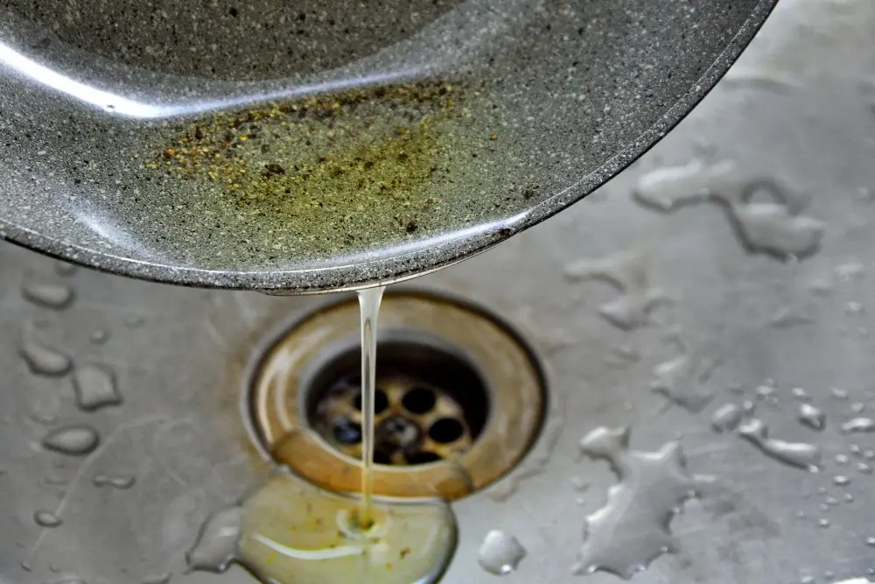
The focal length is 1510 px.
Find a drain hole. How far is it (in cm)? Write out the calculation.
Position in the image: (402, 404)
Edge pixels: (308, 400), (486, 405)
Size in the image = sqrt((486 - 308)^2 + (405 - 400)^2) = 178 px
Real size ≈ 4.7 cm
Depth = focal length * real size / size in the image = 1510 * 4.7 / 178 = 39.9 cm
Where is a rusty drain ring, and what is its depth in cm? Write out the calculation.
Position in the image: (398, 325)
Edge pixels: (251, 396), (542, 396)
Size in the image = 542 - 251 = 291 px
Real size ≈ 7.4 cm
Depth = focal length * real size / size in the image = 1510 * 7.4 / 291 = 38.4 cm
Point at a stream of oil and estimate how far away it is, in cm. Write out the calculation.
Position in the image: (368, 395)
Edge pixels: (365, 528), (370, 288)
Size in the image = sqrt((370 - 365)^2 + (528 - 288)^2) = 240 px
Real size ≈ 5.5 cm
Depth = focal length * real size / size in the image = 1510 * 5.5 / 240 = 34.6 cm
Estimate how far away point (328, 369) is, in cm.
39.3
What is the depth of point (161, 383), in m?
0.382
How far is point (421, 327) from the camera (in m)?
0.397
